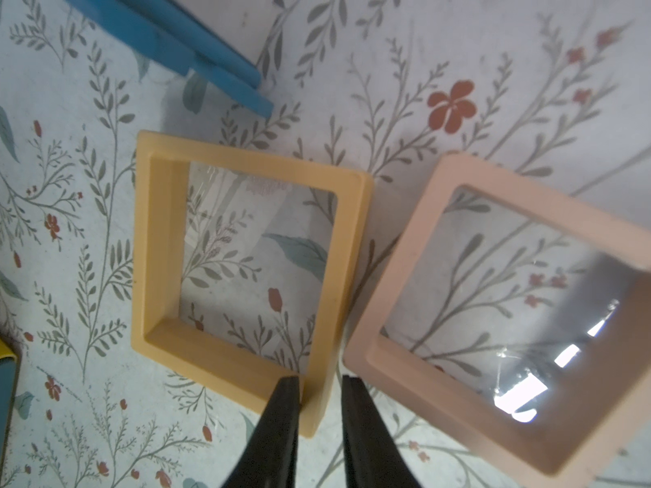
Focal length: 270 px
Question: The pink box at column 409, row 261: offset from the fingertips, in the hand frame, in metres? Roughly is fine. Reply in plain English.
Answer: 0.03m to the right, 0.05m up and 0.00m forward to get there.

